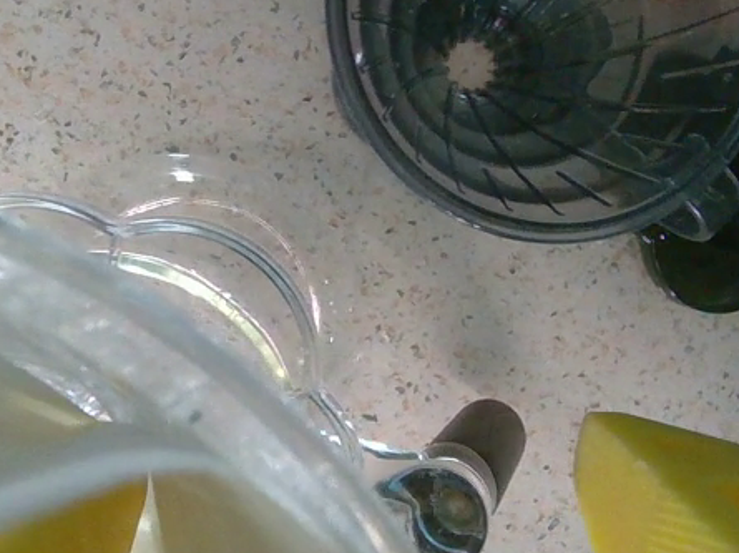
Operator: How much up-down offset separates the smoked dripper at (553, 17) from the TCP's approach line in the tool frame? (Unit: centimetres)
Robot: up 3.6 centimeters
Operator: How deep is the smoked dripper at (553, 17) relative to the fingertips, in the gripper's pointing direction? (Unit: centimetres)
Robot: 13.5 centimeters
Operator: In which direction and by how much should the end effector translate sideways to align with the smoked dripper at (553, 17)? (Unit: centimetres)
Robot: right 6.1 centimeters
